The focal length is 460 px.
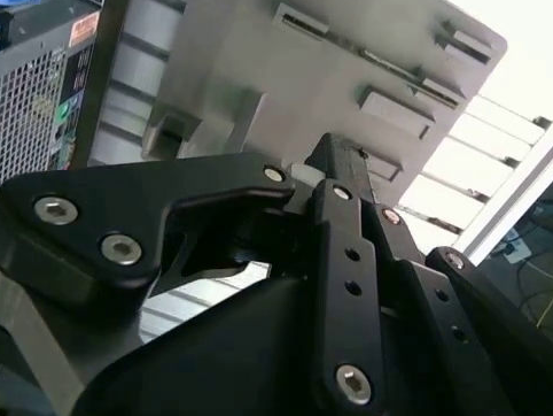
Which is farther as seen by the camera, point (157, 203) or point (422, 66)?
point (422, 66)

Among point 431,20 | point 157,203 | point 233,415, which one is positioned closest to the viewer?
point 233,415

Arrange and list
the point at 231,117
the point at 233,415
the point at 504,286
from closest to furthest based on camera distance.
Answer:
1. the point at 233,415
2. the point at 231,117
3. the point at 504,286

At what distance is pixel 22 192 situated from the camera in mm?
78

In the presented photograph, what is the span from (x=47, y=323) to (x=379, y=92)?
0.300 meters

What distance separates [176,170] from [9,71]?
0.183 m

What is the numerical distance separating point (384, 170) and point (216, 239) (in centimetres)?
27.2

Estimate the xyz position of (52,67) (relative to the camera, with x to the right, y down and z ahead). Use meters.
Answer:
(-0.134, -0.084, 0.275)

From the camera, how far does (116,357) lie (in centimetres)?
7.3

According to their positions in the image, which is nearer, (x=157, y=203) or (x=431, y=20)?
(x=157, y=203)

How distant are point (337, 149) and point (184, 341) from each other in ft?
0.343

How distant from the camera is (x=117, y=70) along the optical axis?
13.80 inches

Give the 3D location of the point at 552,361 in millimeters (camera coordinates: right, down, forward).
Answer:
(59, 33, 95)

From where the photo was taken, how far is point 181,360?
0.068 meters

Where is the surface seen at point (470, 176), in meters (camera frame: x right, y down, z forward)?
(0.165, -0.027, 0.375)

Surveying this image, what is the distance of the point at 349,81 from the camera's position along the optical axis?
33.0 centimetres

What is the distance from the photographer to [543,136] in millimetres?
348

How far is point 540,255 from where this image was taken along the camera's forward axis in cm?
139.4

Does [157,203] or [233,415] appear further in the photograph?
[157,203]

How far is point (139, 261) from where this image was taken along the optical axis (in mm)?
76

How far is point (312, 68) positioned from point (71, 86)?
16.9cm

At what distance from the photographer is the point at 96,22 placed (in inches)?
12.18
